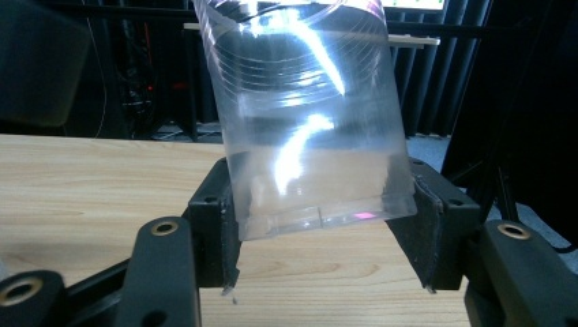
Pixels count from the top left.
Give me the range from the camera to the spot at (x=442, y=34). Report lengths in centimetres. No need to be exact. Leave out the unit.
105
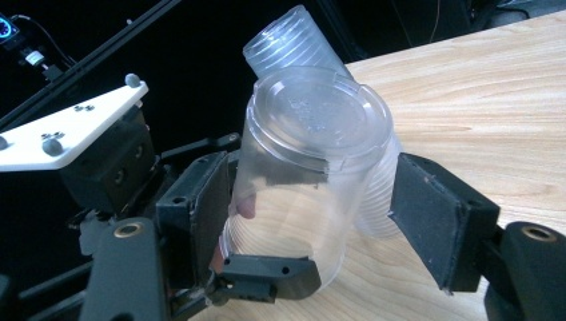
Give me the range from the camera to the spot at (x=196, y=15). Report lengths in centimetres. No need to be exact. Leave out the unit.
106
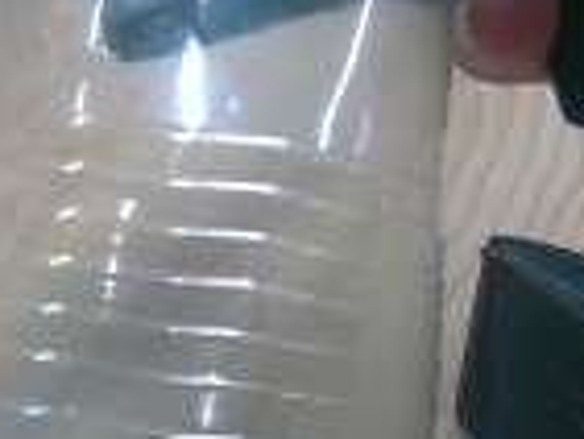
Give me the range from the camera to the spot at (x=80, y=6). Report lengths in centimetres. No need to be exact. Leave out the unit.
8
